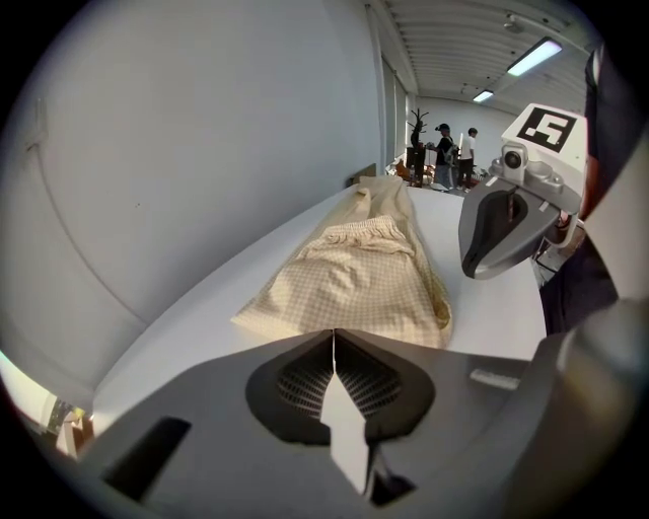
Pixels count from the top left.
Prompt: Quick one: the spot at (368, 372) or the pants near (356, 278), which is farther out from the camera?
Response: the pants near (356, 278)

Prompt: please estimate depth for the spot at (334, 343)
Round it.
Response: 4 in

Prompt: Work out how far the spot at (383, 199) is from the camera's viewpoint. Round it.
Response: 17 in

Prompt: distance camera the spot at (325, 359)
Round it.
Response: 4 in

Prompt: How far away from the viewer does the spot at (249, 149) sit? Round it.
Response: 14 in

